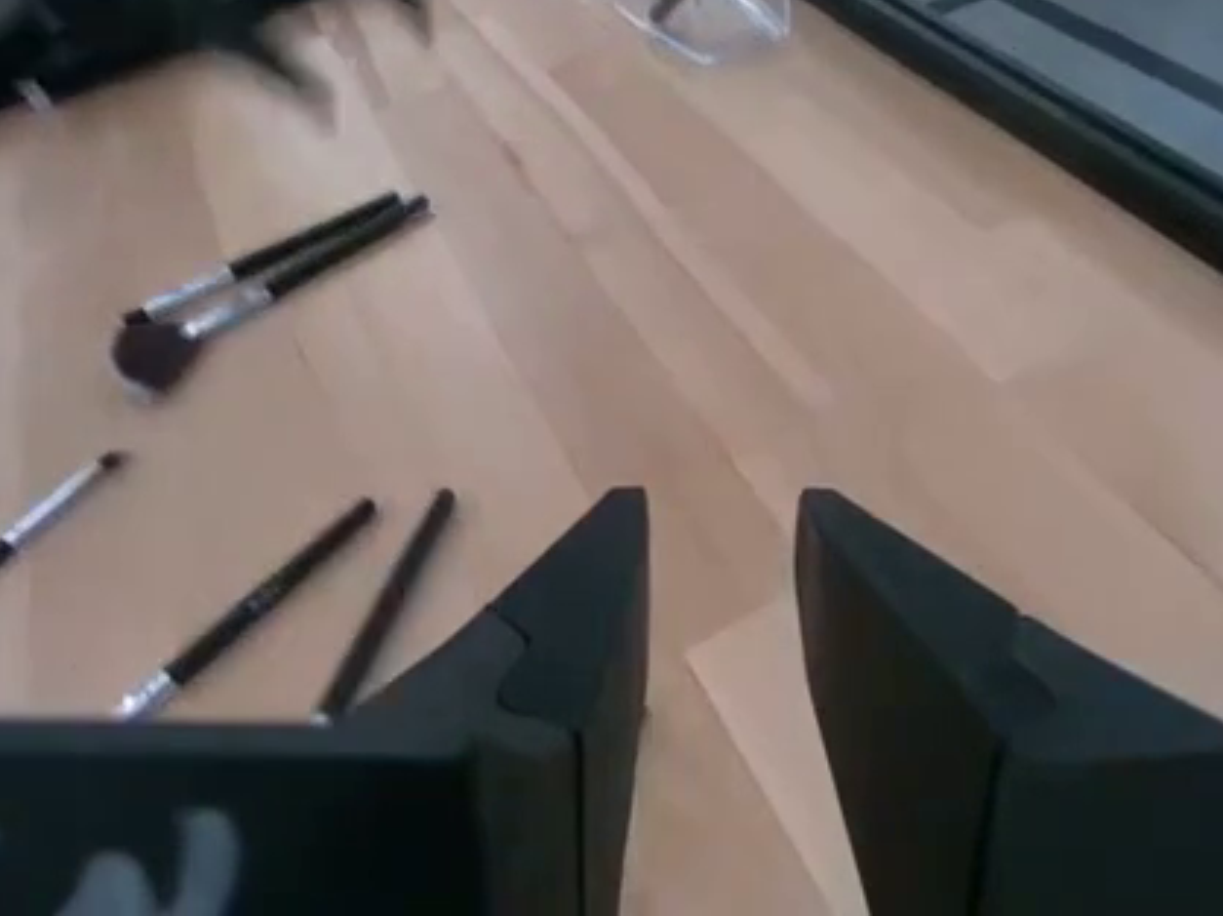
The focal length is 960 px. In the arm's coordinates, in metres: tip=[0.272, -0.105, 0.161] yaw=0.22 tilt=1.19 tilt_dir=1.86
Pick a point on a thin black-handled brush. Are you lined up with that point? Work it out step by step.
Thin black-handled brush: pixel (381, 621)
Going straight down, the gripper lands: below the image
Gap right in the image: about -0.117 m
Gap up in the image: about 0.101 m
Image right, in the arm's axes = (cos(yaw), sin(yaw)) = (cos(0.22), sin(0.22)) = (0.976, 0.218)
Image up, in the arm's axes = (-sin(yaw), cos(yaw)) = (-0.218, 0.976)
Move = gap right * image right + gap up * image up = -0.117 * (0.976, 0.218) + 0.101 * (-0.218, 0.976) = (-0.136, 0.073) m
New position = tip + move = (0.272, -0.105) + (-0.136, 0.073) = (0.136, -0.032) m
Distance to move = sqrt((-0.136)^2 + 0.073^2) = 0.154 m
Lined up (within 0.02 m)? 0.154 >= 0.02, so no
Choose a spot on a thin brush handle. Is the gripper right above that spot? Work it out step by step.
Thin brush handle: pixel (367, 232)
Going straight down, the gripper lands: below the image
Gap right in the image: about -0.160 m
Gap up in the image: about 0.298 m
Image right, in the arm's axes = (cos(yaw), sin(yaw)) = (cos(0.22), sin(0.22)) = (0.976, 0.218)
Image up, in the arm's axes = (-sin(yaw), cos(yaw)) = (-0.218, 0.976)
Move = gap right * image right + gap up * image up = -0.160 * (0.976, 0.218) + 0.298 * (-0.218, 0.976) = (-0.221, 0.256) m
New position = tip + move = (0.272, -0.105) + (-0.221, 0.256) = (0.051, 0.151) m
Distance to move = sqrt((-0.221)^2 + 0.256^2) = 0.338 m
Lined up (within 0.02 m)? 0.338 >= 0.02, so no
